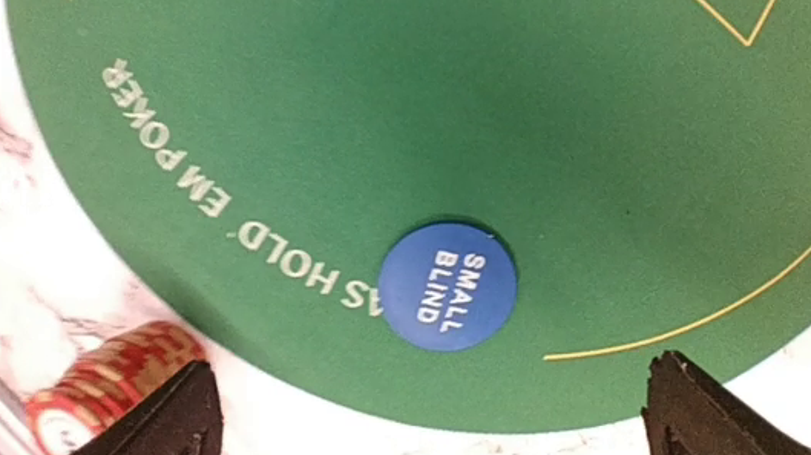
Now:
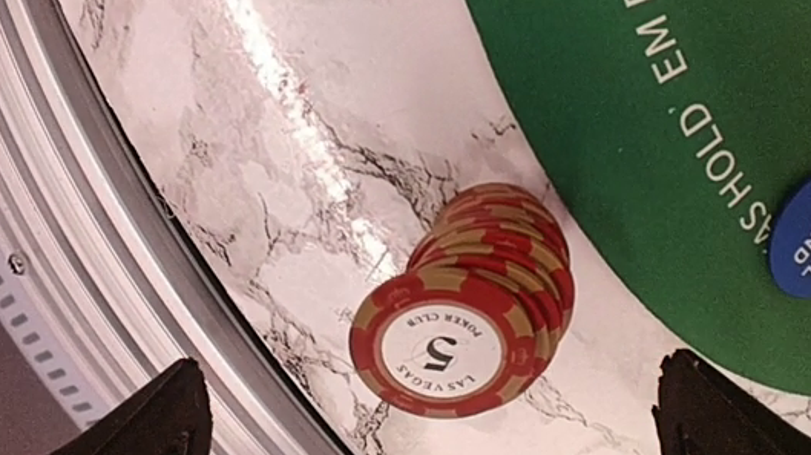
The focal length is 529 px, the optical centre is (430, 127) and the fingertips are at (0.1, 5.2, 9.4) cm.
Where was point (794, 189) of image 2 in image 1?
[382, 259]
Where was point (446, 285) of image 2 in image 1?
[47, 398]
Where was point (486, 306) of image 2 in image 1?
[66, 408]
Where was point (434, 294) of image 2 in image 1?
[46, 405]
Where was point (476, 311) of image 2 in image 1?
[67, 413]
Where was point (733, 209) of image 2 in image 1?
[330, 294]
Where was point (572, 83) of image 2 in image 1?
[155, 239]
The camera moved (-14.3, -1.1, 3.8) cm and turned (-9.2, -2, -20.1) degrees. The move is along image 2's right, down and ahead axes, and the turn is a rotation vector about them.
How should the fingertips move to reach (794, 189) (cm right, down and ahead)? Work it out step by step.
Same point in image 1: (382, 259)
Lens distortion: too large to triangulate
Depth by eye ≈ 15.0 cm
Right of the camera ≈ 12.4 cm
Down from the camera ≈ 2.1 cm
From the fingertips = (right, down, depth) - fingertips = (12.4, 2.1, 15.0) - (0.1, 5.2, 9.4) = (12.3, -3.1, 5.6) cm
Between the fingers? no
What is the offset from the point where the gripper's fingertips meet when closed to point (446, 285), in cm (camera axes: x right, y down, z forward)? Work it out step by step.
Same point in image 1: (47, 398)
Lens distortion: too large to triangulate
Depth by eye ≈ 10.1 cm
Right of the camera = (x - centre x) · depth / focal length = (446 - 430) · 10.1 / 529 = 0.3 cm
Down from the camera = (y - centre y) · depth / focal length = (285 - 127) · 10.1 / 529 = 3.0 cm
From the fingertips = (right, down, depth) - fingertips = (0.3, 3.0, 10.1) - (0.1, 5.2, 9.4) = (0.2, -2.2, 0.7) cm
Between the fingers? no
